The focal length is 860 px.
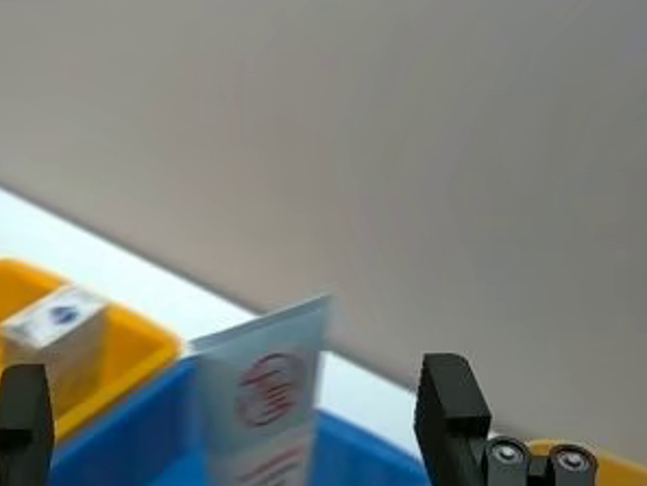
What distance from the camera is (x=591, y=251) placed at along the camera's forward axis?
50.5 cm

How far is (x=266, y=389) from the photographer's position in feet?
1.270

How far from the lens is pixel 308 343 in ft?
1.282

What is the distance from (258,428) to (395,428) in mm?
231

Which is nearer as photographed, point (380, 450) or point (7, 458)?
point (7, 458)

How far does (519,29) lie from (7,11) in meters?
0.464

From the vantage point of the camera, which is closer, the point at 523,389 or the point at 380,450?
the point at 380,450

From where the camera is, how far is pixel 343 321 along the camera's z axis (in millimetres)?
646

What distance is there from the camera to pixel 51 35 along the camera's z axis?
0.710 m

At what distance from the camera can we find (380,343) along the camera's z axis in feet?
2.071

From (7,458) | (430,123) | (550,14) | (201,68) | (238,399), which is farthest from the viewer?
(201,68)

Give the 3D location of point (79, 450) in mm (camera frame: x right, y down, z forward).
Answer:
(-133, 114, 450)

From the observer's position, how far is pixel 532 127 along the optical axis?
1.627 ft

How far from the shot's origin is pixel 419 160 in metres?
0.548

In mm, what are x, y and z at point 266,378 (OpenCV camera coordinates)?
(-26, 61, 384)

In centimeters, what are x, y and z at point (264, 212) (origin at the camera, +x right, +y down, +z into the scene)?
(-4.5, -2.2, 64.7)

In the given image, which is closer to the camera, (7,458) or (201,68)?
(7,458)

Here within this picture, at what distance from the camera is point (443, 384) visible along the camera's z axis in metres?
0.169

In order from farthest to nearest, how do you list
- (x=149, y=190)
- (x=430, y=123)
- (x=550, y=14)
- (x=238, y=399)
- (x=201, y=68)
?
(x=149, y=190) → (x=201, y=68) → (x=430, y=123) → (x=550, y=14) → (x=238, y=399)

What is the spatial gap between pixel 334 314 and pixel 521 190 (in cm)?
19.0

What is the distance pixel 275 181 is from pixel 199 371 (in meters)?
0.281

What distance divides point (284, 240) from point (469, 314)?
0.152 m

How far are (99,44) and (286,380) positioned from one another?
398 millimetres
